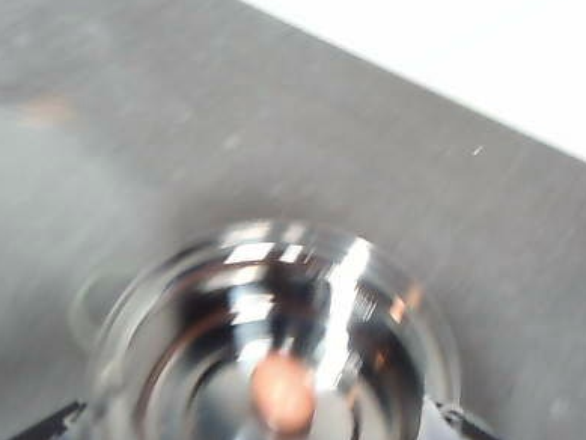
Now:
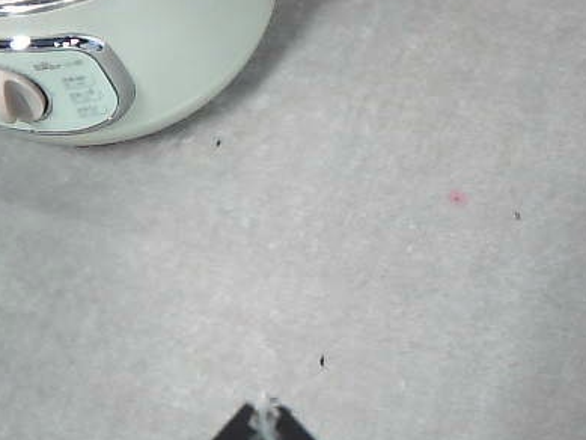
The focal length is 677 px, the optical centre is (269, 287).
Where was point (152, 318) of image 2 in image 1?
out of view
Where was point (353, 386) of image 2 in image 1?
out of view
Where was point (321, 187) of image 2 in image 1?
out of view
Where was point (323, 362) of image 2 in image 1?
out of view
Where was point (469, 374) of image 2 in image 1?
out of view
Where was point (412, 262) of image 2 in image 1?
out of view
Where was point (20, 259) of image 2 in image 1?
out of view
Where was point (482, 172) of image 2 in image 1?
out of view
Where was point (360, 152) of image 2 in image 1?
out of view
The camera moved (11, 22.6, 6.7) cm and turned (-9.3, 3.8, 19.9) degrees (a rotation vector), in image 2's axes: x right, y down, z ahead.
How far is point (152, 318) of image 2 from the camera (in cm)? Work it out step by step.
In image 1: out of view, so can't triangulate
Estimated depth ≈ 41.3 cm
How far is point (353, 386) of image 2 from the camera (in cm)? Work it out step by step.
In image 1: out of view, so can't triangulate
Estimated depth ≈ 38.6 cm
